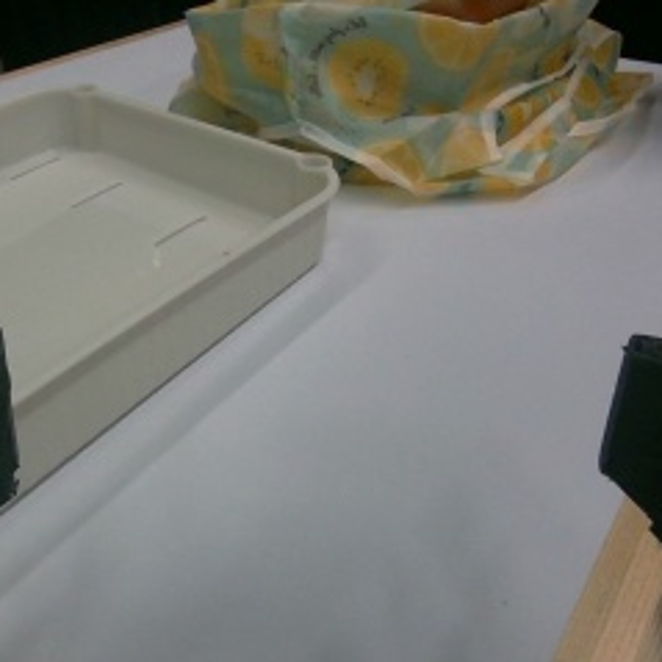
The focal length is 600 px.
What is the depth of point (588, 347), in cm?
23.3
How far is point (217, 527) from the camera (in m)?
0.178
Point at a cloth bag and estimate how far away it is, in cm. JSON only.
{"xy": [450, 106], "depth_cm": 32.6}
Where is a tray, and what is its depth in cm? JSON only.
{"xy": [73, 220], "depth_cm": 30.8}
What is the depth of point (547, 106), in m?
0.350
